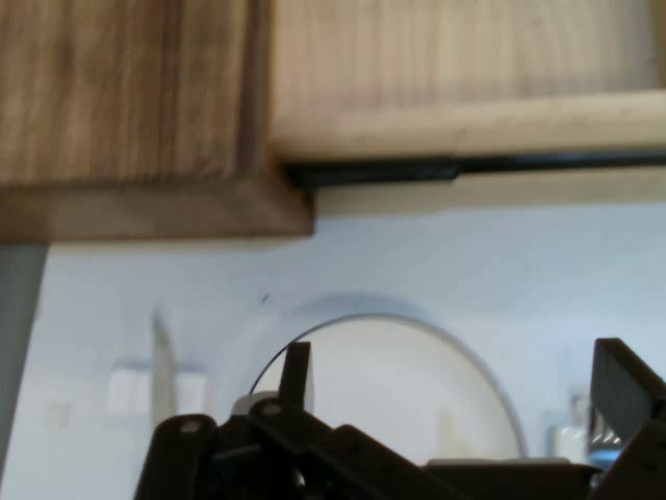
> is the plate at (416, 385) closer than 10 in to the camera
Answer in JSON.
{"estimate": false}
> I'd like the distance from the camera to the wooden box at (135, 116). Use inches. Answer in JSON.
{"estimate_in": 14.3}
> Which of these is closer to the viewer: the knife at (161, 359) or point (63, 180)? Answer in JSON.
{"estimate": "point (63, 180)"}
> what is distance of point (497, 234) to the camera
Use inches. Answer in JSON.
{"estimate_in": 17.5}
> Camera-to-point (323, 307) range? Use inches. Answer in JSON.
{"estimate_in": 17.9}
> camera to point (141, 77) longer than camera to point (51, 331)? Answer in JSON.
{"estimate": false}
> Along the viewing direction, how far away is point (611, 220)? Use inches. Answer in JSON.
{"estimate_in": 17.0}
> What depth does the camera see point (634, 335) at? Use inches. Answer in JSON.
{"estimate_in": 16.1}
